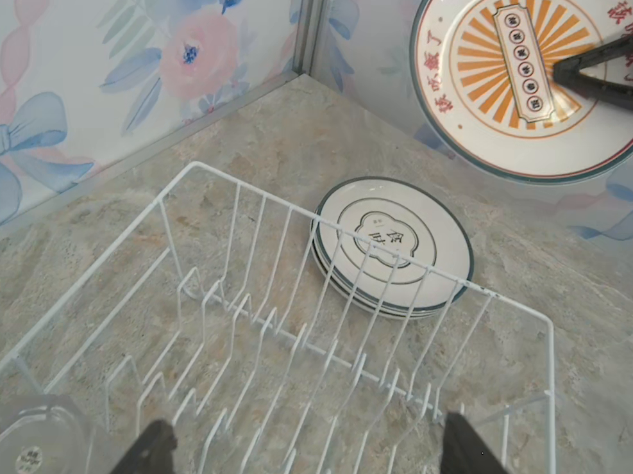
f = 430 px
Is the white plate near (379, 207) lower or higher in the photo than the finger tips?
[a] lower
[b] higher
[b] higher
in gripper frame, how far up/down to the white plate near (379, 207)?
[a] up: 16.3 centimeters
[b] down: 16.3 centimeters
[b] down: 16.3 centimeters
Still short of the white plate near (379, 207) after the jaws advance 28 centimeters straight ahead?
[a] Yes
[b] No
[a] Yes
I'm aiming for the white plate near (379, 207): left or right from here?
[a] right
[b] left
[a] right
